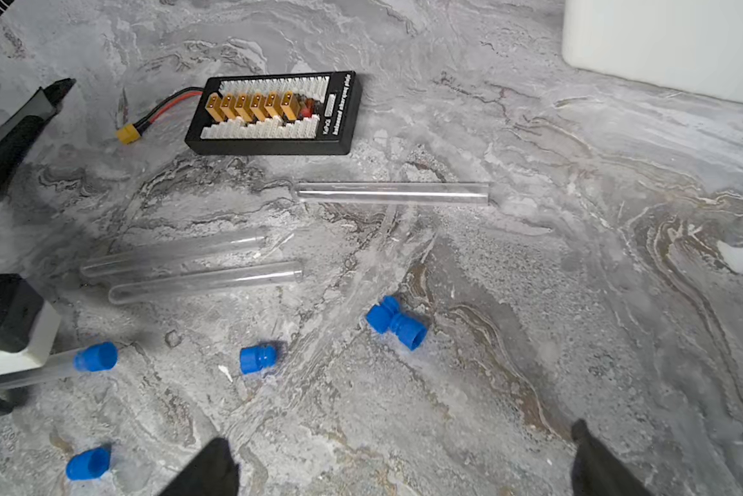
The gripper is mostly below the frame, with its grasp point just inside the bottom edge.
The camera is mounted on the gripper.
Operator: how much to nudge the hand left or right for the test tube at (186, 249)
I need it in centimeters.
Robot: The lateral move that lines the hand up with the test tube at (186, 249) is 17.7 cm left.
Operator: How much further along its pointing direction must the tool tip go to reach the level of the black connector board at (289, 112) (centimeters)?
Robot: Moving straight along its axis, the tool tip reaches the level of the black connector board at (289, 112) after 28.8 cm.
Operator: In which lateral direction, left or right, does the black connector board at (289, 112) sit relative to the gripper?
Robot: To center on the black connector board at (289, 112), the arm must translate left.
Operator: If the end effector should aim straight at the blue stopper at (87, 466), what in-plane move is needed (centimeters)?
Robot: To point right at the blue stopper at (87, 466), I need to shift 19.9 cm left and 15.8 cm down.
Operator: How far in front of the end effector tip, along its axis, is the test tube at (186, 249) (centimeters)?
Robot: Counting only the direction the gripper points, the test tube at (186, 249) is ahead of the jaw tips by 22.8 cm.
